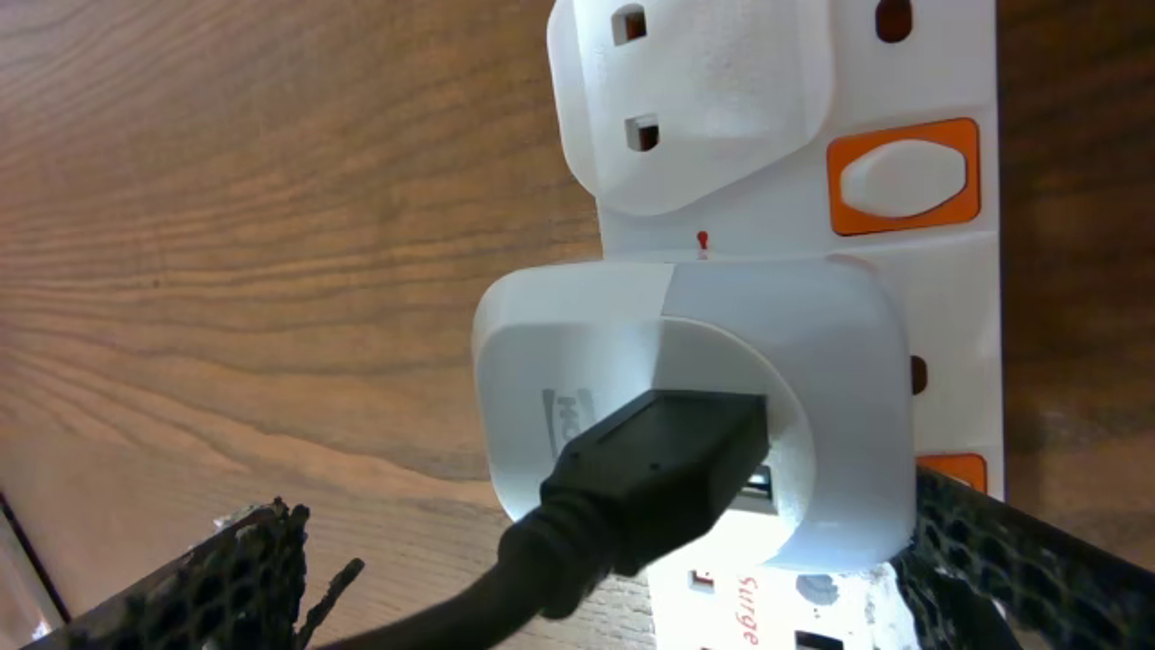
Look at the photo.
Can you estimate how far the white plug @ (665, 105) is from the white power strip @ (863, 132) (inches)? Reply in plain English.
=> The estimated distance from the white plug @ (665, 105) to the white power strip @ (863, 132) is 1.3 inches.
